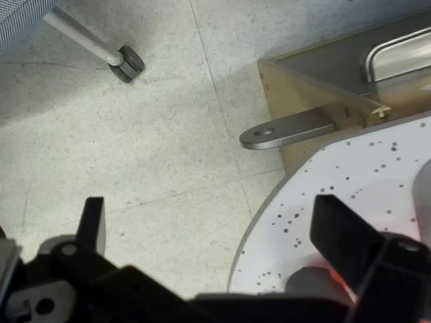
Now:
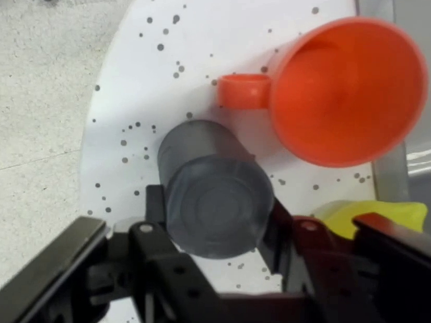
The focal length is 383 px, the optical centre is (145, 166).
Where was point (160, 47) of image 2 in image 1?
[286, 228]
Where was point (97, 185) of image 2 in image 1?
hidden
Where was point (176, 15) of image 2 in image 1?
[297, 212]
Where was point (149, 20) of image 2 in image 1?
[279, 214]
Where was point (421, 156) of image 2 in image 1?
out of view
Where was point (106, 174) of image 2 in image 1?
hidden
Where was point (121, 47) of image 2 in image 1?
[260, 228]
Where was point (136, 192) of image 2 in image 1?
hidden
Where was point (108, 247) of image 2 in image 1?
on the gripper
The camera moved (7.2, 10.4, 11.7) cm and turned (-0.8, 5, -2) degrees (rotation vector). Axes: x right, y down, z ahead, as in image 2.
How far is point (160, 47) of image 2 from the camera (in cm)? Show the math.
Same point in image 1: (286, 228)
Lens distortion: small
Corrected for the turn = (286, 228) rotated by (0.8, -5, 2) degrees = (247, 225)
Shift in y = 225 - 47 = 178 px
Pixels from centre = 225 - 166 = 59 px
Depth = (focal length * move down - pixels from centre * move ahead) / shift = (383 * 10.4 - 59 * 11.7) / 178 = (3983.2 - 690.3) / 178 = 3292.9 / 178 = 18.5 cm
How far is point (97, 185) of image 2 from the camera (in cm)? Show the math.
Same point in image 1: hidden, so can't triangulate
Depth: about 21.0 cm
